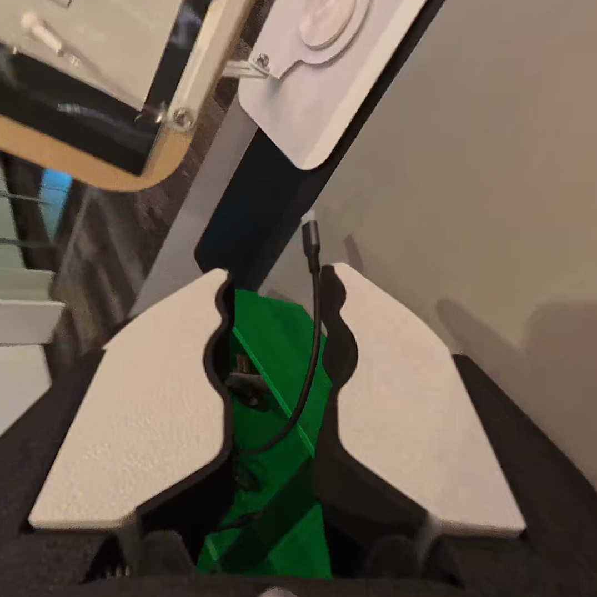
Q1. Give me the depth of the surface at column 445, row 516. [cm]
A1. 6.4

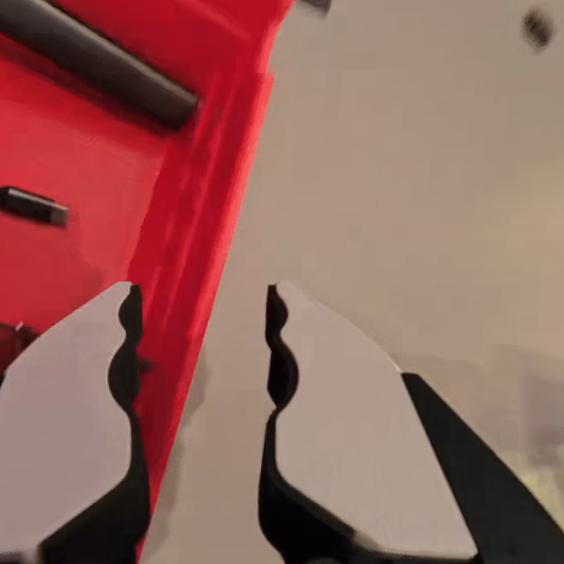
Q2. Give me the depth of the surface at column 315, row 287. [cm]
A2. 29.0

